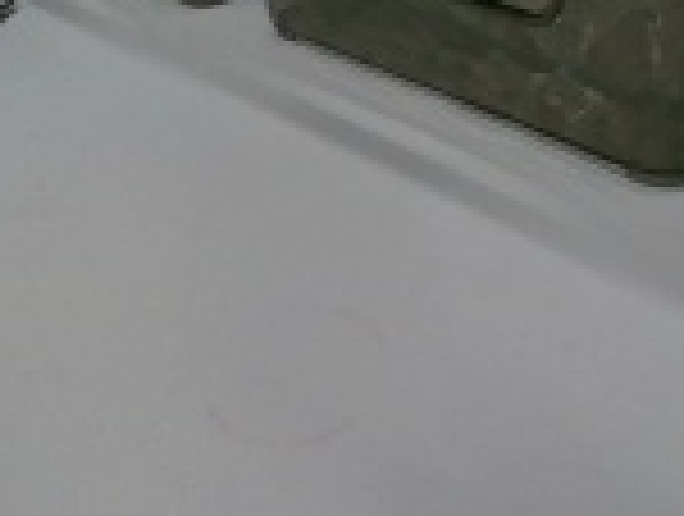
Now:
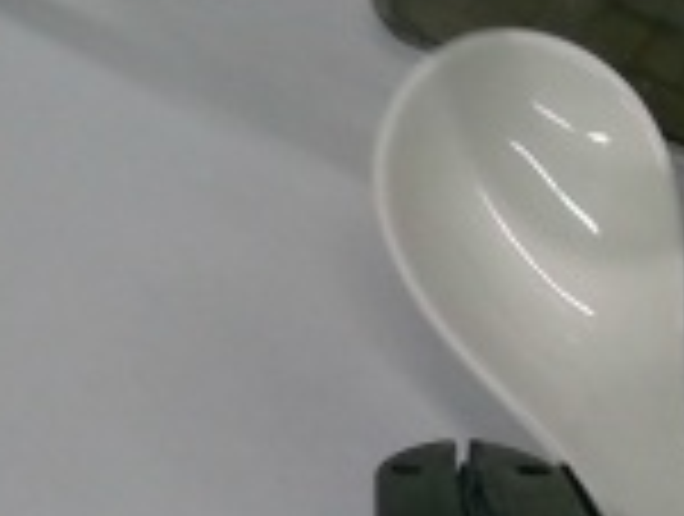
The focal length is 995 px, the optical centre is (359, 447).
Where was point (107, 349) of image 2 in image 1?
[583, 480]
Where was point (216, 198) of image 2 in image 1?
[668, 364]
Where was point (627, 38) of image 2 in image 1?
out of view
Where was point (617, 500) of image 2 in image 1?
out of view
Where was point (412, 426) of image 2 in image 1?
out of view
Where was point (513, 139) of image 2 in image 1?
out of view
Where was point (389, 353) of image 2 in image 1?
out of view
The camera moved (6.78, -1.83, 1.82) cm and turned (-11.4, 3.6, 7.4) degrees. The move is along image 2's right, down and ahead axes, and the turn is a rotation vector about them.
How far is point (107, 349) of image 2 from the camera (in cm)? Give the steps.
Match in image 1: (583, 480)
Lens distortion: small
Without the rotation = (583, 480) rotated by (11.4, -3.6, -7.4) degrees = (511, 256)
Disparity in x = 511 - 107 = 404 px
Pixels from centre = 511 - 359 = 152 px
Depth = (focal length * move right - pixels from centre * move ahead) / disparity = (995 * 6.78 - 152 * 1.82) / 404 = (6746.1 - 276.64) / 404 = 6469.46 / 404 = 16.0 cm
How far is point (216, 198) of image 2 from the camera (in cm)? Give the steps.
Match in image 1: (668, 364)
Lens distortion: small
Without the rotation = (668, 364) rotated by (11.4, -3.6, -7.4) degrees = (585, 125)
Disparity in x = 585 - 216 = 369 px
Pixels from centre = 585 - 359 = 226 px
Depth = (focal length * move right - pixels from centre * move ahead) / disparity = (995 * 6.78 - 226 * 1.82) / 369 = (6746.1 - 411.32) / 369 = 6334.78 / 369 = 17.2 cm
